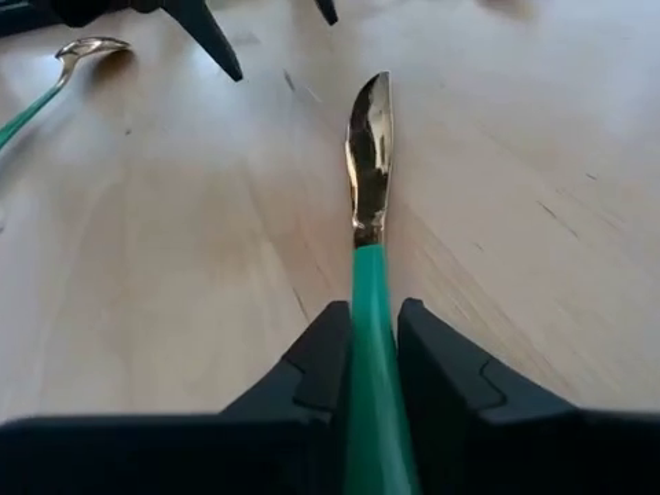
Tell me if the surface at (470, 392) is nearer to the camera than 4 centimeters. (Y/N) N.
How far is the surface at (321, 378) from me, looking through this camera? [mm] 65
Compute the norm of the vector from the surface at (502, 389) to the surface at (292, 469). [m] 0.039
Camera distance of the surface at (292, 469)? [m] 0.036
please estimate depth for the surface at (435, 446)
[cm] 7.6
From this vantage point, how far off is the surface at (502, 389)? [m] 0.063
